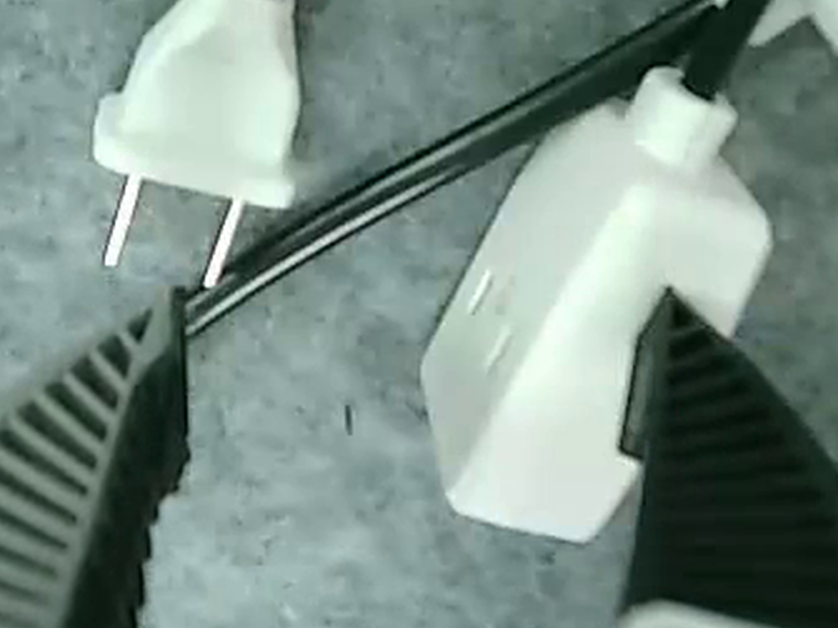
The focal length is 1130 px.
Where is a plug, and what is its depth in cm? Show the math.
Pixel: (624, 213)
Edge pixels: (462, 510), (721, 100)
Size in the image = √((721 - 462)² + (510 - 100)²) = 485 px
Physical size ≈ 5.8 cm
Depth = focal length × physical size / size in the image = 1130 × 5.8 / 485 = 13.5 cm
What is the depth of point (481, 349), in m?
0.14
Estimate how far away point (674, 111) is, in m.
0.13
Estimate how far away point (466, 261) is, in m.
0.15
